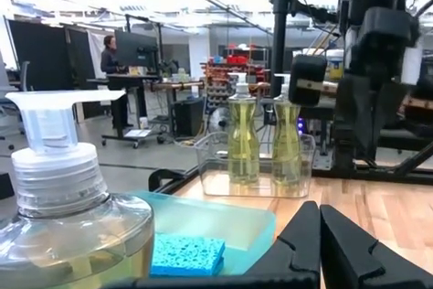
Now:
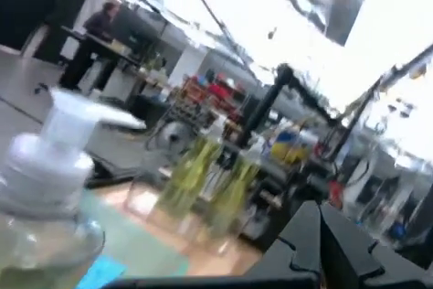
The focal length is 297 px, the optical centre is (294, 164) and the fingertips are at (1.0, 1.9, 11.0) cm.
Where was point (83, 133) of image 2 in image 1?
[67, 124]
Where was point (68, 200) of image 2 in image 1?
[94, 189]
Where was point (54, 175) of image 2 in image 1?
[64, 169]
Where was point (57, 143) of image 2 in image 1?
[45, 141]
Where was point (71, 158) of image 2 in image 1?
[71, 150]
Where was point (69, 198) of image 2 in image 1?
[95, 186]
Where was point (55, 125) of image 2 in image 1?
[35, 127]
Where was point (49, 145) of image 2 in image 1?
[43, 147]
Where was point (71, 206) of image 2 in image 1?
[100, 193]
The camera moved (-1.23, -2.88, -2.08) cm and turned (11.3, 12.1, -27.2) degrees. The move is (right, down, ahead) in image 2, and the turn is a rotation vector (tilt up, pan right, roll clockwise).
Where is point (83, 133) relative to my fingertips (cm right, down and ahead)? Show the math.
In image 1: (67, 124)
Lens distortion: small
Without the rotation = (67, 124) rotated by (-11.3, -12.1, 27.2) degrees = (4, 49)
Parallax in y = 49 − 133 = -84 px
Pixels from centre = 49 − 164 = -115 px
Depth = (focal length × move down − pixels from centre × move ahead) / parallax = (297 × (-2.88) − (-115) × (-2.08)) / (-84) = (-855.36 − 239.2) / (-84) = -1094.56 / (-84) = 13.0 cm
Right of the camera ≈ -9.4 cm
Down from the camera ≈ -1.4 cm
From the fingertips = (right, down, depth) − fingertips = (-9.4, -1.4, 13.0) − (1.0, 1.9, 11.0) = (-10.4, -3.3, 2.0) cm
Would the fingertips close on that exact spot? no
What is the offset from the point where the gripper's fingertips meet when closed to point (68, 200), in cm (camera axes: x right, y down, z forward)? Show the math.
In image 1: (94, 189)
Lens distortion: small
Without the rotation = (94, 189) rotated by (-11.3, -12.1, 27.2) degrees = (-14, 127)
Parallax in x = -14 − 68 = -82 px
Pixels from centre = -14 − 294 = -308 px
Depth = (focal length × move right − pixels from centre × move ahead) / parallax = (297 × (-1.23) − (-308) × (-2.08)) / (-82) = (-365.31 − 640.64) / (-82) = -1005.95 / (-82) = 12.3 cm
Right of the camera = (x − centre x) × depth / focal length = (68 − 294) × 12.3 / 297 = -9.4 cm
Down from the camera = (y − centre y) × depth / focal length = (200 − 164) × 12.3 / 297 = 1.5 cm
From the fingertips = (right, down, depth) − fingertips = (-9.4, 1.5, 12.3) − (1.0, 1.9, 11.0) = (-10.4, -0.4, 1.3) cm
Would the fingertips close on that exact spot? no
